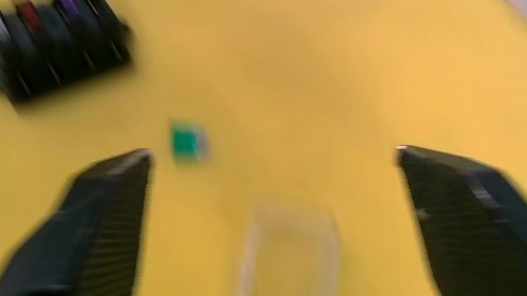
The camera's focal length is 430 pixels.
Operator: To retreat from the black fuse box @ (x=42, y=48), should a gripper at the image's centre head left or right in the picture?
Robot: right
Operator: When the black fuse box @ (x=42, y=48) is dragged toward the photo's centre, which side of it trails, left or right?
Robot: left
